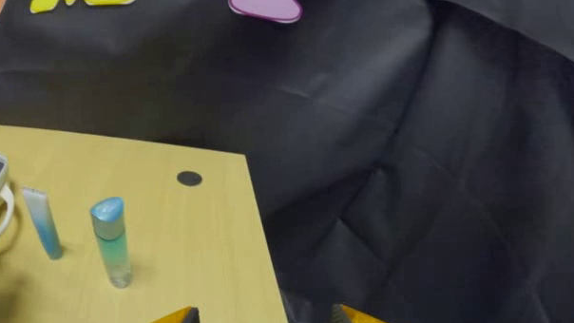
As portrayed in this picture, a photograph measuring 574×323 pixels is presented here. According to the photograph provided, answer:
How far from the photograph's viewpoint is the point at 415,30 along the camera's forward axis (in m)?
0.758

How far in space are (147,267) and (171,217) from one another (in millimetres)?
141

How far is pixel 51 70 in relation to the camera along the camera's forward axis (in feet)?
1.939

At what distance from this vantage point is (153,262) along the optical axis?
436mm

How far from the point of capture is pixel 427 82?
2.576 ft

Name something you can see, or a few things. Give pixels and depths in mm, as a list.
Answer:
- bottle [110, 240]: 314 mm

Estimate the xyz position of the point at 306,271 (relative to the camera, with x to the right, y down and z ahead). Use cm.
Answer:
(8.3, 48.1, 115.1)

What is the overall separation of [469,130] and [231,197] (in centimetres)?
60.0

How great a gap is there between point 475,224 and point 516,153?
0.219 metres

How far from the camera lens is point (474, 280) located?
0.616 m

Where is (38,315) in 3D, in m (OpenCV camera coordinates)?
(-0.332, 0.221, 0.264)

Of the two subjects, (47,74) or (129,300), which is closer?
(129,300)

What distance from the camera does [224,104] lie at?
2.489 feet

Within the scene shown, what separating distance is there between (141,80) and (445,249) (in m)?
0.895

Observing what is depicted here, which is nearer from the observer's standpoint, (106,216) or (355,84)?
(106,216)

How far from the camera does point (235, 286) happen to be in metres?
0.447

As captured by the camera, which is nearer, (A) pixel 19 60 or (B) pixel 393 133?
(A) pixel 19 60

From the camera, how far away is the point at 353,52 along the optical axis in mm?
760
